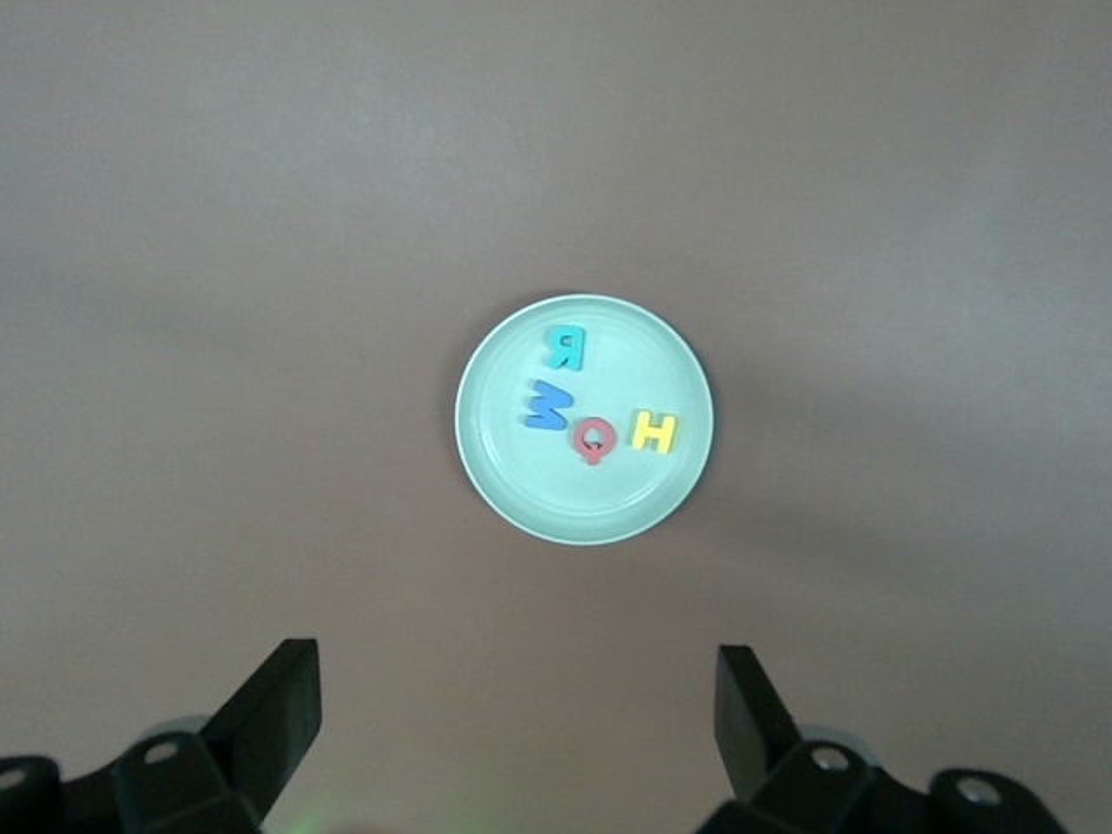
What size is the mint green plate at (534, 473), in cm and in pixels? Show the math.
Real size ≈ 19.9 cm
Edge pixels: (456, 419), (711, 419)
Size in pixels = 711 - 456 = 255 px
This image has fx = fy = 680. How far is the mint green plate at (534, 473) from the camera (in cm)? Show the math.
Distance = focal length × real size / size in pixels = 680 × 19.9 / 255 = 53.1 cm
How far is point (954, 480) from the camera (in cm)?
55.0
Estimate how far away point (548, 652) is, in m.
0.603
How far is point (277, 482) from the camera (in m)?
0.575
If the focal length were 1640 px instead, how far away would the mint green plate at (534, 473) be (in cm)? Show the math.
Distance = focal length × real size / size in pixels = 1640 × 19.9 / 255 = 128.0 cm
